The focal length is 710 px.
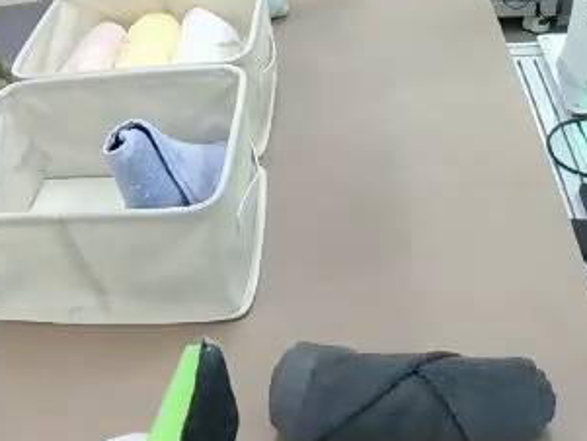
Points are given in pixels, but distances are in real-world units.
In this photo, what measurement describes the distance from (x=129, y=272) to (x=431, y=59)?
53.2 centimetres

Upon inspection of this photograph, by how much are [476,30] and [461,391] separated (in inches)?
25.32

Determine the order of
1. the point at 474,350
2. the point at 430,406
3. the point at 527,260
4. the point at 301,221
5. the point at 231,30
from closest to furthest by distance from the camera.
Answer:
1. the point at 430,406
2. the point at 474,350
3. the point at 527,260
4. the point at 301,221
5. the point at 231,30

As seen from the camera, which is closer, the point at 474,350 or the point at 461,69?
the point at 474,350

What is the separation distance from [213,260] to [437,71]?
46.5 centimetres

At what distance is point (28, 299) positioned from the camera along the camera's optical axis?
0.65 m

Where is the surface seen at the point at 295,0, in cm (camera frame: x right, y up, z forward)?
(0.1, 34.8, 109.0)

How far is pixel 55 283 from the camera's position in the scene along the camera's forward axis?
2.049 ft

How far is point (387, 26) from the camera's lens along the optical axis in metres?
1.00

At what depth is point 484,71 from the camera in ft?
2.95

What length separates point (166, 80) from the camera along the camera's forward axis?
2.361 feet

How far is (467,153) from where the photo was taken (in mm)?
784

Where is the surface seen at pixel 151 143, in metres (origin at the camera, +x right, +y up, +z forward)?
(-0.119, 0.062, 0.578)

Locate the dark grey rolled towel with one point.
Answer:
(414,399)

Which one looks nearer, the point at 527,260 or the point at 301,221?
the point at 527,260

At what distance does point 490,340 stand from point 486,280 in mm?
70

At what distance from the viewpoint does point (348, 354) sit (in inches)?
20.87

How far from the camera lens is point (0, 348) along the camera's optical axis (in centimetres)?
64.5
